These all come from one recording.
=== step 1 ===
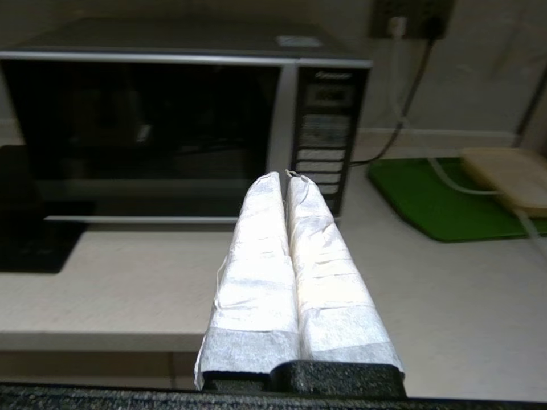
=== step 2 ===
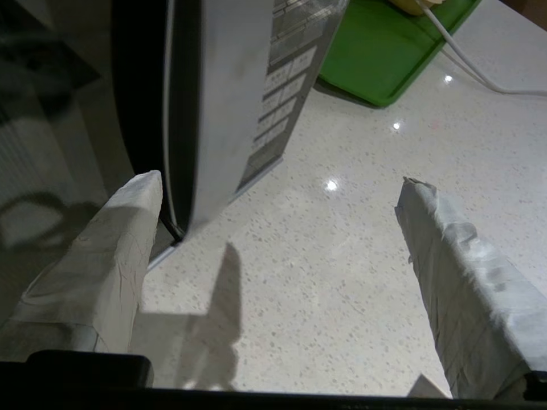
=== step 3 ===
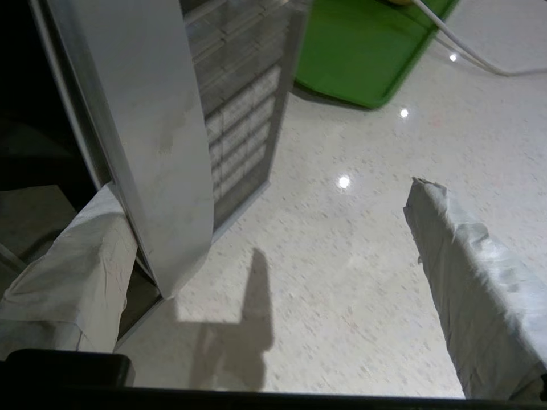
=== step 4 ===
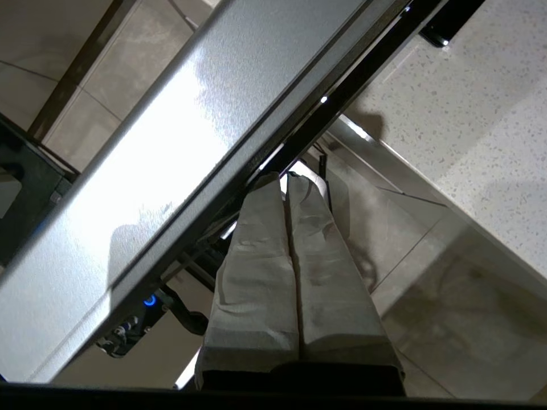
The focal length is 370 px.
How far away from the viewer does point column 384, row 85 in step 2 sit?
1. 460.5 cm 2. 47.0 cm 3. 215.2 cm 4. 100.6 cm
2. 47.0 cm
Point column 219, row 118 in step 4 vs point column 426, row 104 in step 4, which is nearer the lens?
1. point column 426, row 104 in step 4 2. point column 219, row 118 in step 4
2. point column 219, row 118 in step 4
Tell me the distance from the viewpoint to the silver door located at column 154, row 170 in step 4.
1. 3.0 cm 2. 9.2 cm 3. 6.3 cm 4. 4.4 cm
2. 9.2 cm
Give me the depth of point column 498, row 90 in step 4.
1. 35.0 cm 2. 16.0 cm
1. 35.0 cm
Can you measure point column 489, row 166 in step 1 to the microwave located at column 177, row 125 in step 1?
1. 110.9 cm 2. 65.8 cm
2. 65.8 cm
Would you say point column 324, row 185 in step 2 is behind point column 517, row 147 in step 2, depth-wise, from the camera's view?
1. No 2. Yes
1. No
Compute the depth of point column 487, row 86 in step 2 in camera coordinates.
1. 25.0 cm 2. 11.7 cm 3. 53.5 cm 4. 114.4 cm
3. 53.5 cm
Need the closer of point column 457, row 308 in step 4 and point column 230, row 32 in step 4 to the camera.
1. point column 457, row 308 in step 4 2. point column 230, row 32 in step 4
2. point column 230, row 32 in step 4
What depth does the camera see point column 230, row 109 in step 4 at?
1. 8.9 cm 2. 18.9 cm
1. 8.9 cm
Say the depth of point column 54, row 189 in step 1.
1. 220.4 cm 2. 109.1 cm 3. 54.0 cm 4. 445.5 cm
3. 54.0 cm
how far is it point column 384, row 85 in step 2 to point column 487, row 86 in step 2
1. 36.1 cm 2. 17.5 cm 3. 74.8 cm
2. 17.5 cm
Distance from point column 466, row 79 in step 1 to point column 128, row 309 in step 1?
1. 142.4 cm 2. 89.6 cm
2. 89.6 cm
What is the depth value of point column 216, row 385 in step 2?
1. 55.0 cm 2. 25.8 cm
2. 25.8 cm
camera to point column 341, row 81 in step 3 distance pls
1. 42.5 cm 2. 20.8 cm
1. 42.5 cm
